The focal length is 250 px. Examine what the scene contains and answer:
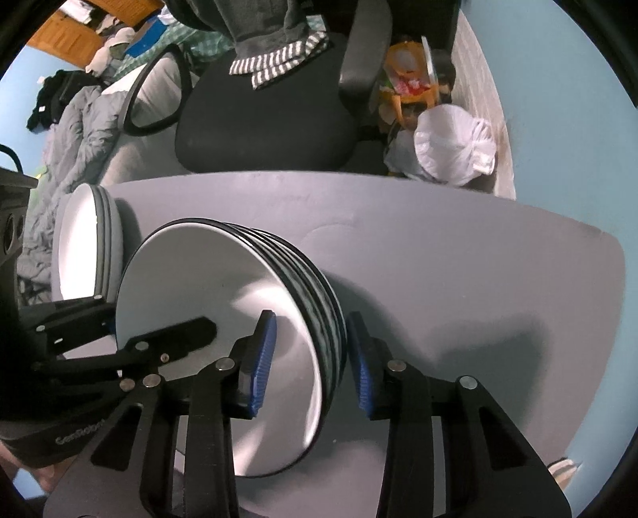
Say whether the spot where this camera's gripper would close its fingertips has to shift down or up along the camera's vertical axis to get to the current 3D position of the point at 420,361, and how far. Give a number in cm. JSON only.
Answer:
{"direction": "down", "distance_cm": 3.0}

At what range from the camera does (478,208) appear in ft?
0.423

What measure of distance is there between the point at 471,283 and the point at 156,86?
1.162 m

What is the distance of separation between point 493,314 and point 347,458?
0.154 m

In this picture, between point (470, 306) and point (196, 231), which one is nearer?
point (196, 231)

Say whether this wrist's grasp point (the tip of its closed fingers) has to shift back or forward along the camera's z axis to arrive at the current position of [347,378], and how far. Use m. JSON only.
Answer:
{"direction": "forward", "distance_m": 0.020}

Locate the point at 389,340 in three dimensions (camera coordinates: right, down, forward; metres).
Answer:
(0.051, 0.052, 0.143)

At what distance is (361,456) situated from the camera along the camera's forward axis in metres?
0.143

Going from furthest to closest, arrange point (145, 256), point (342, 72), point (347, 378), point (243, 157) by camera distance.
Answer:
1. point (243, 157)
2. point (342, 72)
3. point (347, 378)
4. point (145, 256)

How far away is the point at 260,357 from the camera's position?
8.3cm

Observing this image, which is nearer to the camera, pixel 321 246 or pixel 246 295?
pixel 246 295

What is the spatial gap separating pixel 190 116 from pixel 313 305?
2.024 feet

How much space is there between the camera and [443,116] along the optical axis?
1.370ft

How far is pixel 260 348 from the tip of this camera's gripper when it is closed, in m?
0.046

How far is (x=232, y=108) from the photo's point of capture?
1.477ft

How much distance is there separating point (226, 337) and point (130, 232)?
7.51 inches

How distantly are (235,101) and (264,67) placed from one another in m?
0.104

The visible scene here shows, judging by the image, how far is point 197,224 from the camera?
9.1cm

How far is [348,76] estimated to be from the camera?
219 millimetres

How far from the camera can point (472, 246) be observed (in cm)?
13.0

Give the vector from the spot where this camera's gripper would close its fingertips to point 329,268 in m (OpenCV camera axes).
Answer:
(0.012, -0.029, 0.028)

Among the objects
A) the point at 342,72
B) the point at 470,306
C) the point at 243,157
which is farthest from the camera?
the point at 243,157

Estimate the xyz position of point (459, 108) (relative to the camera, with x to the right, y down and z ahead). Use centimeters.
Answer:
(32.9, -32.6, 39.0)

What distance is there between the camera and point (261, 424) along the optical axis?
0.102 m

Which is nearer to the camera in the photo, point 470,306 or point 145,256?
point 145,256

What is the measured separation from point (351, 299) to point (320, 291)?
0.203 ft

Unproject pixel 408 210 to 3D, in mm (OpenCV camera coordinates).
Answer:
(63, -29, 143)
